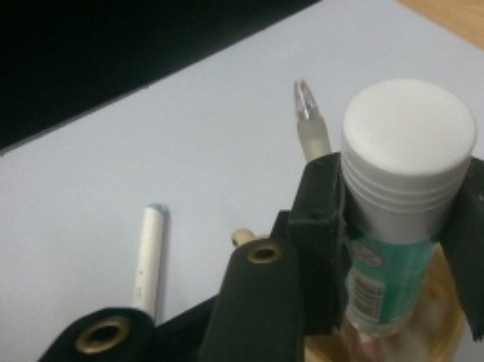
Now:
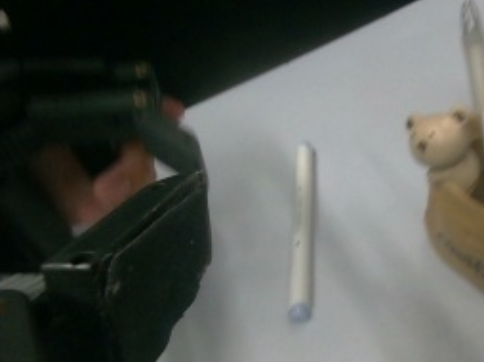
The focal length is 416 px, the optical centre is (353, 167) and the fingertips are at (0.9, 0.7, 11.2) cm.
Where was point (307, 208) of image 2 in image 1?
[149, 299]
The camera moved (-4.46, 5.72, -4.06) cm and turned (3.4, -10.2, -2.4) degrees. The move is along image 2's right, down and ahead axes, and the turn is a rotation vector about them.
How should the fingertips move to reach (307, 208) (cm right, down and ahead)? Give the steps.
Match in image 1: (149, 299)
Lens distortion: small
With the camera's turn undone = (149, 299) rotated by (-3.4, 10.2, 2.4) degrees = (226, 310)
Shift in y = 310 − 208 = 102 px
Pixels from centre = 310 − 167 = 143 px
Depth = (focal length × move down − pixels from centre × move ahead) ÷ shift = (416 × 5.72 − 143 × (-4.06)) ÷ 102 = (2379.52 − (-580.58)) ÷ 102 = 2960.1 ÷ 102 = 29.0 cm
Right of the camera = (x − centre x) × depth ÷ focal length = (307 − 353) × 29.0 ÷ 416 = -3.2 cm
Down from the camera = (y − centre y) × depth ÷ focal length = (208 − 167) × 29.0 ÷ 416 = 2.9 cm
From the fingertips = (right, down, depth) − fingertips = (-3.2, 2.9, 29.0) − (0.9, 0.7, 11.2) = (-4.1, 2.2, 17.8) cm
Between the fingers? no
